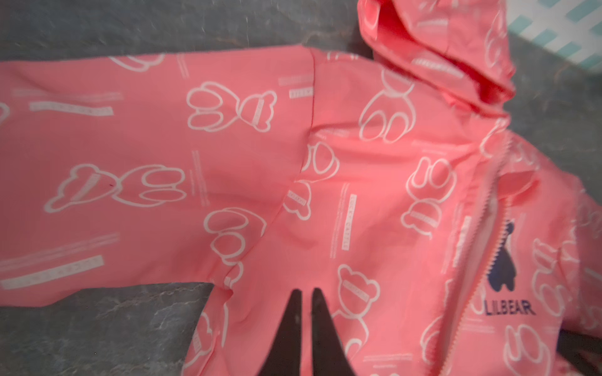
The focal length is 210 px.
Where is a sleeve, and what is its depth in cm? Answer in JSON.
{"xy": [153, 150], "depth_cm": 15.1}
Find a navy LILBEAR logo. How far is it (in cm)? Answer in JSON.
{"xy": [502, 273], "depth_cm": 19.4}
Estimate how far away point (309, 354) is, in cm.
6.1
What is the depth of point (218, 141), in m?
0.16
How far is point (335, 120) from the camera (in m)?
0.17
